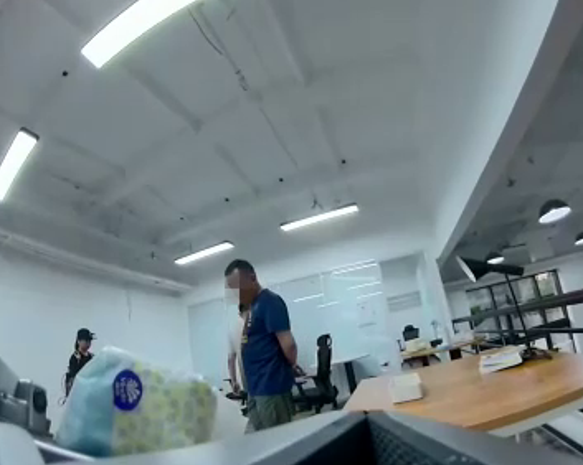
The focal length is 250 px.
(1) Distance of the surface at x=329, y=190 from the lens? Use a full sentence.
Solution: The surface at x=329, y=190 has a depth from the camera of 444 cm.
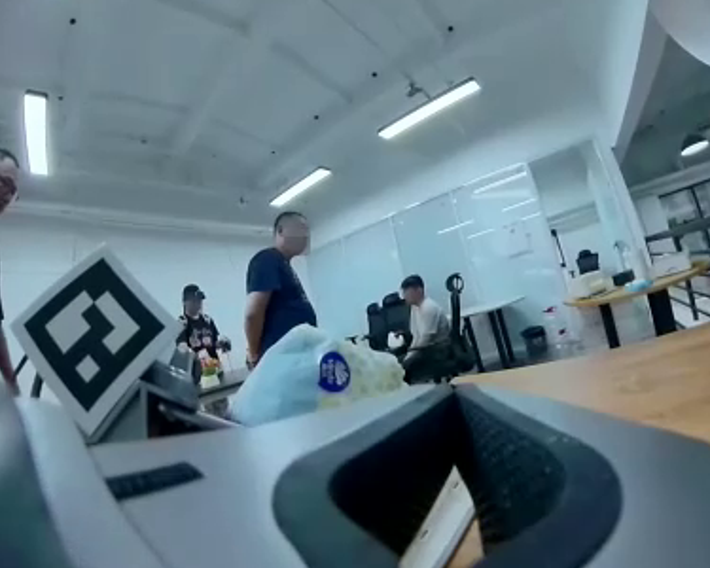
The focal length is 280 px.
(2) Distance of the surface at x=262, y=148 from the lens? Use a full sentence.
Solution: The surface at x=262, y=148 has a depth from the camera of 448 cm.
